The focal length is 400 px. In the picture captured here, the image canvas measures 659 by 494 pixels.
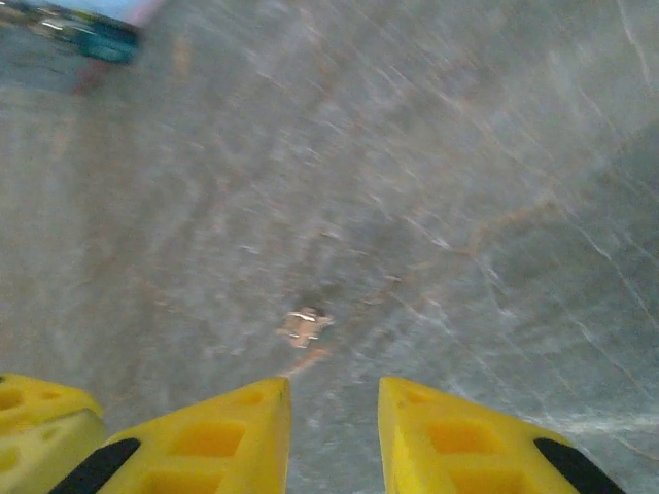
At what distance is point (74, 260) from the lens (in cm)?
32.9

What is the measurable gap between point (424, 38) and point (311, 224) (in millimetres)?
84

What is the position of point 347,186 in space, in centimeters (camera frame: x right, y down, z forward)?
(0.6, -2.3, 16.2)

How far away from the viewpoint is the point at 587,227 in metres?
0.116

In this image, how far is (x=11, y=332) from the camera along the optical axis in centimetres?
46.4

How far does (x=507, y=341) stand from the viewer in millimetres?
135

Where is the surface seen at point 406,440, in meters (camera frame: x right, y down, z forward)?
(0.011, 0.031, 0.063)

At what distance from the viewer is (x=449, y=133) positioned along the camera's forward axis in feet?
0.443

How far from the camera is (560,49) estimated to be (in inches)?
4.46

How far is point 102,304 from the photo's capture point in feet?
1.016

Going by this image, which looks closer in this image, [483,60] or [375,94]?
[483,60]

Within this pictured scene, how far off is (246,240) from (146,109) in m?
0.107

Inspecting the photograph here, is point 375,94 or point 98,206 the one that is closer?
point 375,94

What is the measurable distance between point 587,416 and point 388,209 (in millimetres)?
93

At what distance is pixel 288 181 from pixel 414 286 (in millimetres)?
73

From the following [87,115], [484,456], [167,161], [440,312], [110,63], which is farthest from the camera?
[87,115]

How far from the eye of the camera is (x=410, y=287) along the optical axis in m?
0.153

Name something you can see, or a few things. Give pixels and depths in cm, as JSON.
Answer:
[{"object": "blurred dark teal padlock", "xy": [98, 39], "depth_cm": 21.6}, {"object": "key", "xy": [304, 325], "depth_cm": 18.8}]
